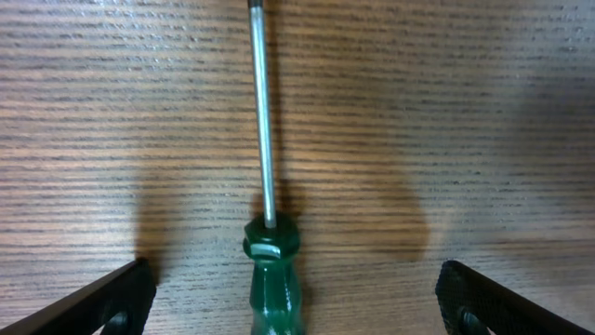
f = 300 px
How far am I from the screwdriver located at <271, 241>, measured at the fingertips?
23 millimetres

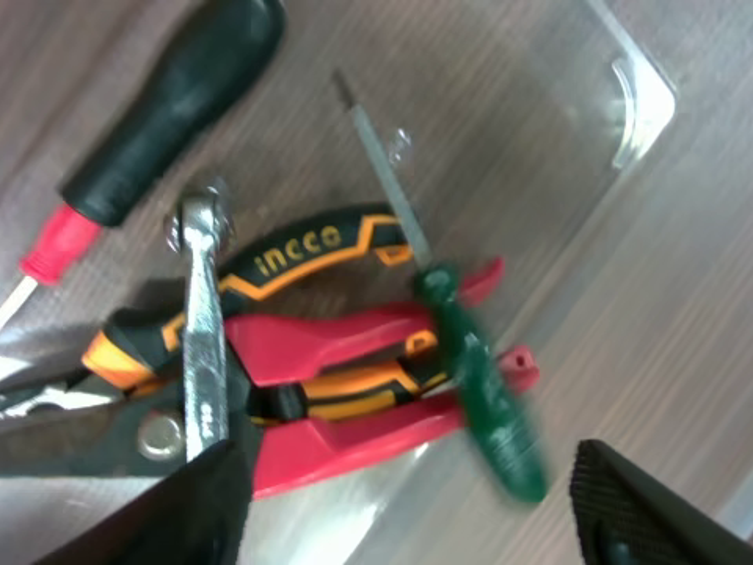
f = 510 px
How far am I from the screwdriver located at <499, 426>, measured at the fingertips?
47 millimetres

